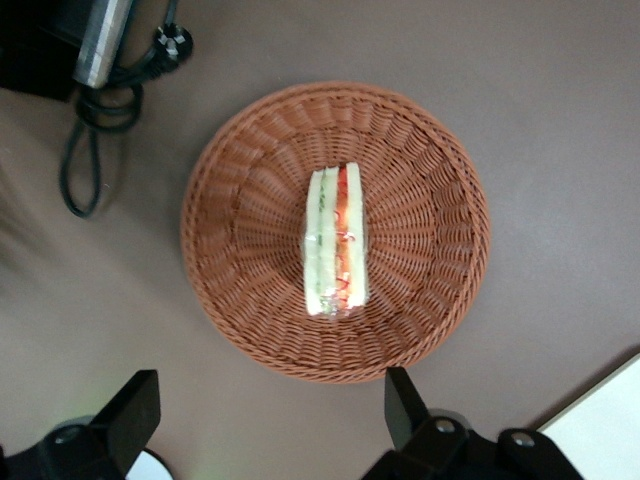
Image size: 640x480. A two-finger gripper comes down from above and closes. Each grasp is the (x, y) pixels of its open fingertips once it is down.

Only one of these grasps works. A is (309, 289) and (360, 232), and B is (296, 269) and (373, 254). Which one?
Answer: B

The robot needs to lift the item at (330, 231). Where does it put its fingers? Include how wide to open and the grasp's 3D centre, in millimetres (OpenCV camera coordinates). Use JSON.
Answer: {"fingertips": [[285, 263], [383, 254]], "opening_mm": 83, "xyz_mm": [9, 12, 328]}

